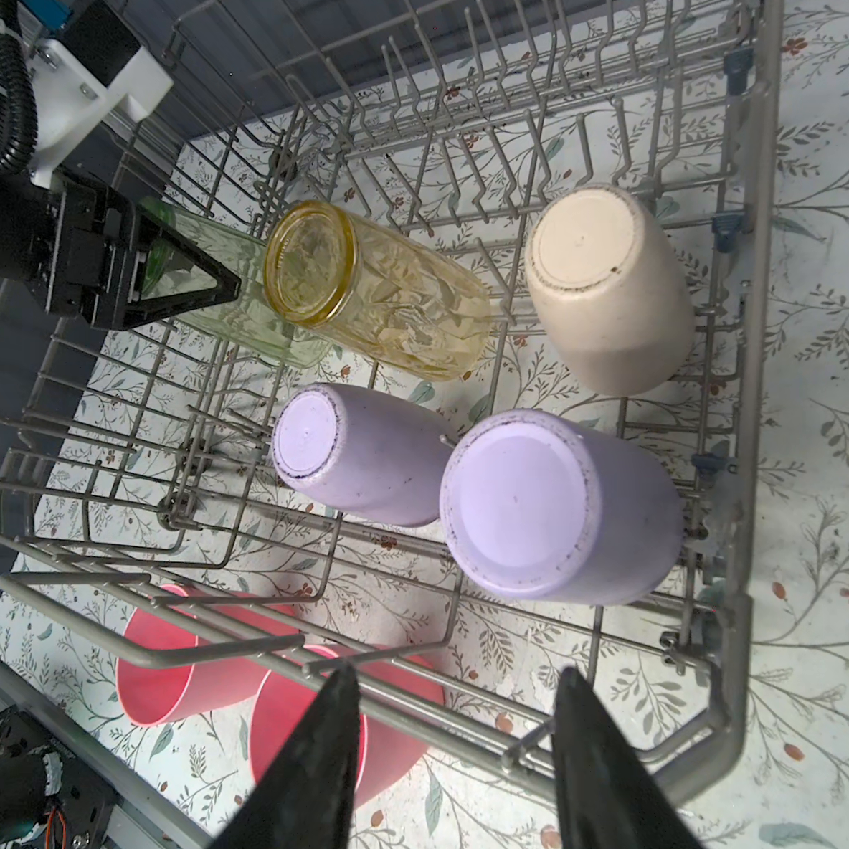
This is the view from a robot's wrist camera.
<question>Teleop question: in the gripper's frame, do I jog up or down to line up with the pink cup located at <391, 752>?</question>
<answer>down</answer>
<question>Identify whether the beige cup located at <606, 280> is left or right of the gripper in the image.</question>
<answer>right</answer>
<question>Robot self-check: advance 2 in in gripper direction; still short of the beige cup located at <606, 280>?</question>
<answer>yes</answer>
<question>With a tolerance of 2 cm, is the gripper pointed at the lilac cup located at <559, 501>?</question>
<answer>no</answer>
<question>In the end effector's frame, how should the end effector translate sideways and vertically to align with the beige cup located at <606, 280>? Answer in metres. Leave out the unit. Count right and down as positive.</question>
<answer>0.065, -0.045</answer>
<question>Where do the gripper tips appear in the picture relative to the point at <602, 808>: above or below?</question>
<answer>above</answer>
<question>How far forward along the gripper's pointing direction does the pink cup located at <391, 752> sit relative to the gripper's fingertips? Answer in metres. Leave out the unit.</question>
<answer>0.096</answer>
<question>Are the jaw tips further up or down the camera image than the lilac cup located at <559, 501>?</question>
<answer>down</answer>
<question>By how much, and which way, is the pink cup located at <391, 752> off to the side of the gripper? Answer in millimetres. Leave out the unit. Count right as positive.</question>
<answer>-33</answer>
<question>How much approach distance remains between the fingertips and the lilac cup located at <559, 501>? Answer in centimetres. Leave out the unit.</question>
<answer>6.7</answer>
